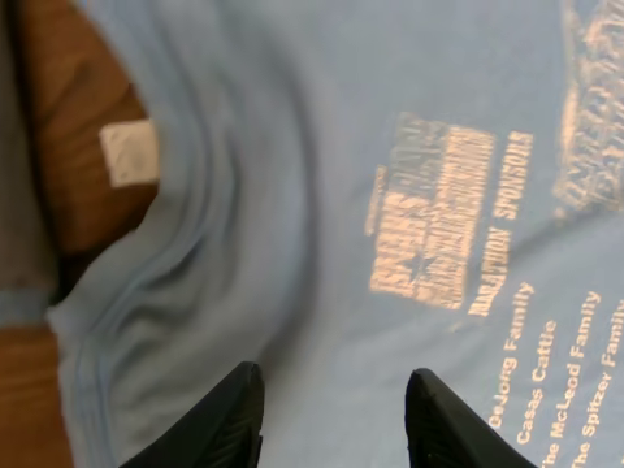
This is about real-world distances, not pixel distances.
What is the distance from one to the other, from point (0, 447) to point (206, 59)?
21.4 cm

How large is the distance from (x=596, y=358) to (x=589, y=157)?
115 millimetres

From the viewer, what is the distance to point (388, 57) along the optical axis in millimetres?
197

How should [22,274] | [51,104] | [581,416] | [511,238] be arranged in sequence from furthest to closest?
[581,416] > [511,238] > [51,104] > [22,274]

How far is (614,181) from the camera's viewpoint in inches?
8.43

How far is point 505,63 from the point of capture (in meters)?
0.200

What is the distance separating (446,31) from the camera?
0.196 meters

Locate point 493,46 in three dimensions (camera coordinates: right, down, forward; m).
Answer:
(0.088, -0.091, 0.198)

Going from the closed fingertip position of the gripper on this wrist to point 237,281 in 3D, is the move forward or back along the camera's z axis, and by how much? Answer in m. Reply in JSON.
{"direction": "forward", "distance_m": 0.116}

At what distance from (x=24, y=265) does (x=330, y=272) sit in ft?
0.419

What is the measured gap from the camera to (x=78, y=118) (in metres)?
0.193

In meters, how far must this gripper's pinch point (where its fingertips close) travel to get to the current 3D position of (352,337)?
0.127

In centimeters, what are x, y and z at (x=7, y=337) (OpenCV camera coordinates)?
(-14.4, 4.9, 20.8)

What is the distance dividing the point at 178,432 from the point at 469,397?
0.682 ft

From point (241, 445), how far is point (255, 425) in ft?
0.049

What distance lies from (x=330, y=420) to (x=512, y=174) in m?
0.162

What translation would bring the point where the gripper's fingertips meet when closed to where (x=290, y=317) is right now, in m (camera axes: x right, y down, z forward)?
(-0.016, 0.009, 0.121)

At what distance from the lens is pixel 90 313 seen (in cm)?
20.8

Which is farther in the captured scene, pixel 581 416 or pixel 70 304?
pixel 581 416

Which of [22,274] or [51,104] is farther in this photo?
[51,104]

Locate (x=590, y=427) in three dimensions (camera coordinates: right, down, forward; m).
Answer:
(0.167, 0.115, 0.239)

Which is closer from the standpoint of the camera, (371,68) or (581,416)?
(371,68)

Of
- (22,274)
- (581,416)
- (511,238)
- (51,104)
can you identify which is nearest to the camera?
(22,274)

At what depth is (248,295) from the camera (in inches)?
8.36

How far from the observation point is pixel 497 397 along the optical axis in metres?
0.232

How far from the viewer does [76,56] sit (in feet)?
0.618

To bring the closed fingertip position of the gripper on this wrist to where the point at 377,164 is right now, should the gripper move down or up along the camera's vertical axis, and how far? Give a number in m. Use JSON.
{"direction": "up", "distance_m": 0.068}
